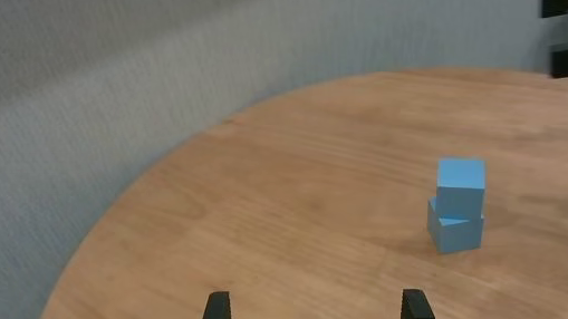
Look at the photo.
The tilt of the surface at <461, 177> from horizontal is 1 deg.
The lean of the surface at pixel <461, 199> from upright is 0 deg.
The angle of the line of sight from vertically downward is 55 deg.
